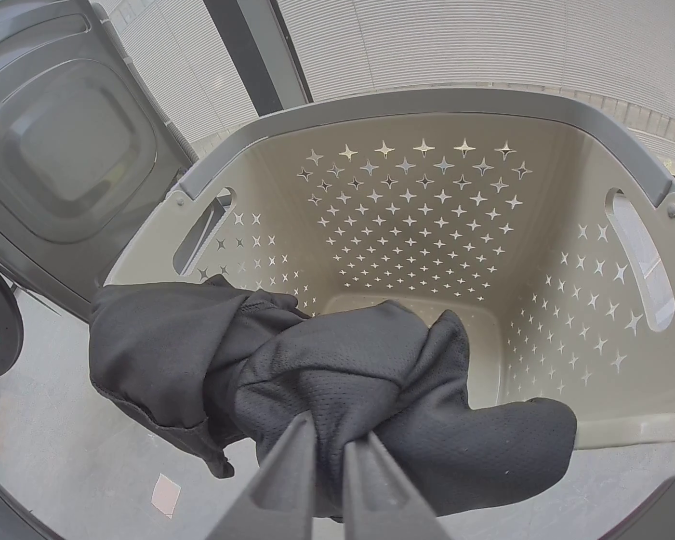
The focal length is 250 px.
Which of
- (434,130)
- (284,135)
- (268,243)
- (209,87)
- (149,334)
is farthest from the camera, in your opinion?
(209,87)

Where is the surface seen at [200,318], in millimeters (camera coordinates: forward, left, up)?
(108, 65, -23)

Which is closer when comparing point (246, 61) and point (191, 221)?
point (191, 221)

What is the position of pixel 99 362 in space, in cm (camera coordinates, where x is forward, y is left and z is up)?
(8.7, 11.7, -4.5)

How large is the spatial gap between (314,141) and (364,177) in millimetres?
69

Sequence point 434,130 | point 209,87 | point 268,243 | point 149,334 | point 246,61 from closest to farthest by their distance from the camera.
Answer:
point 149,334 → point 434,130 → point 268,243 → point 246,61 → point 209,87

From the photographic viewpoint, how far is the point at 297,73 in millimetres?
519

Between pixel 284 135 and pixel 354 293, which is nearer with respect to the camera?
pixel 284 135

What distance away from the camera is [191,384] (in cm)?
8.6

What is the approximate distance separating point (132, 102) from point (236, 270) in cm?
39.7

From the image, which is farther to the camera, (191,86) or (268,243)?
(191,86)

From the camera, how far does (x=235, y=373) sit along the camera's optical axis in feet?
0.33

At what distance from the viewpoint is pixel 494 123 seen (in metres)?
0.19

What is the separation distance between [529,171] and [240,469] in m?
0.59

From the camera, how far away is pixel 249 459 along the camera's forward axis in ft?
1.15

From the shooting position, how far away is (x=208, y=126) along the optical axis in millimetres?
675

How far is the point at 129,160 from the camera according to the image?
331 millimetres

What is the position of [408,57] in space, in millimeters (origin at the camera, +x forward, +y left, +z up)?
(446, -162, 469)

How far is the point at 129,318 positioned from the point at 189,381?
0.170ft

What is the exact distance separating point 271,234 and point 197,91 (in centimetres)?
62.0

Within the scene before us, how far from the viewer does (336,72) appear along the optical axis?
0.52 m

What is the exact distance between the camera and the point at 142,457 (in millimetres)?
375

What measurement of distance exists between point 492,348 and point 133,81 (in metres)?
0.79
